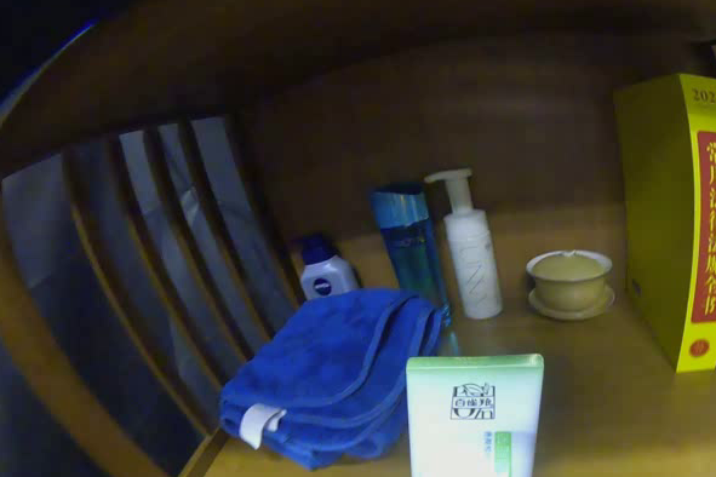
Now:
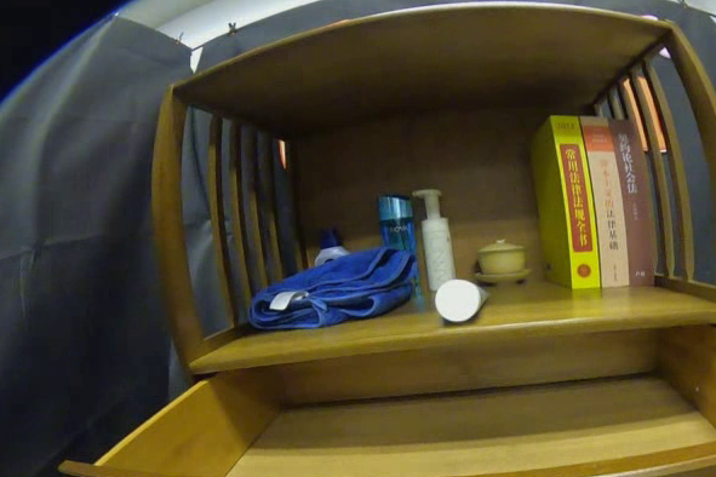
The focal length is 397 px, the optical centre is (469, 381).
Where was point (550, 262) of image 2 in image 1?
[639, 280]
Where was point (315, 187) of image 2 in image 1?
[283, 171]
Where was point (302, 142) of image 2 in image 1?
[257, 104]
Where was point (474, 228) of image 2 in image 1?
[525, 219]
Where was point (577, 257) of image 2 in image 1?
[694, 329]
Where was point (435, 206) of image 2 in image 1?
[465, 194]
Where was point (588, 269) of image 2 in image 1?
[705, 346]
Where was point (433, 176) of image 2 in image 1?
[456, 140]
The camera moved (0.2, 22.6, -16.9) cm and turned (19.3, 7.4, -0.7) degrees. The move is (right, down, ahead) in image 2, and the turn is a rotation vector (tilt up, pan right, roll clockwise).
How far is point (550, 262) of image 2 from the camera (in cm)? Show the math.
Same point in image 1: (639, 280)
Lens distortion: too large to triangulate
Estimated depth ~ 56.0 cm
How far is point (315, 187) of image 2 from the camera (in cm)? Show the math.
Same point in image 1: (283, 171)
Lens distortion: too large to triangulate
Estimated depth ~ 55.2 cm
